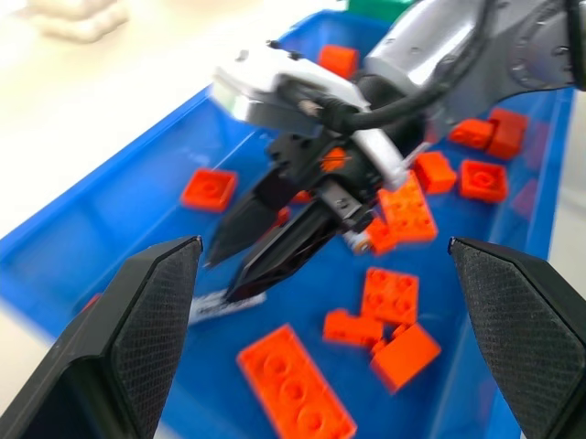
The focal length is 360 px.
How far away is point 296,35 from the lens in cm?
32.5

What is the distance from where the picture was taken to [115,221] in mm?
221

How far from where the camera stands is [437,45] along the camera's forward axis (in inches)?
6.50

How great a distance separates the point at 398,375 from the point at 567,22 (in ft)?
0.56

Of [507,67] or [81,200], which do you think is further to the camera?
[81,200]

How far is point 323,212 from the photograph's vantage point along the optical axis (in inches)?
6.92

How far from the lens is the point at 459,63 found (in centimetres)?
11.6

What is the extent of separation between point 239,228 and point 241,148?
113 mm

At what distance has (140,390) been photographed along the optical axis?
64 millimetres

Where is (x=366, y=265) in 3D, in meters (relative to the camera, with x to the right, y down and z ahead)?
(0.048, 0.029, 0.231)

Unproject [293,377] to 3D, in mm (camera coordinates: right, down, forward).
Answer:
(1, 77, 178)

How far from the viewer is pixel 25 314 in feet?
0.53

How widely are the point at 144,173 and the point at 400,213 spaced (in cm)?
16.9

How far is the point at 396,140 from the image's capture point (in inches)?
7.07

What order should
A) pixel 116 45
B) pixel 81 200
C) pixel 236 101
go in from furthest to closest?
pixel 116 45
pixel 81 200
pixel 236 101

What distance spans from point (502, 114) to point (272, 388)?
290 mm

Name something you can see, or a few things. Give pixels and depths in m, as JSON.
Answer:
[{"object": "pale battery", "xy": [209, 307], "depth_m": 0.205}]

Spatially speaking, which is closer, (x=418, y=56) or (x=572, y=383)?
(x=572, y=383)
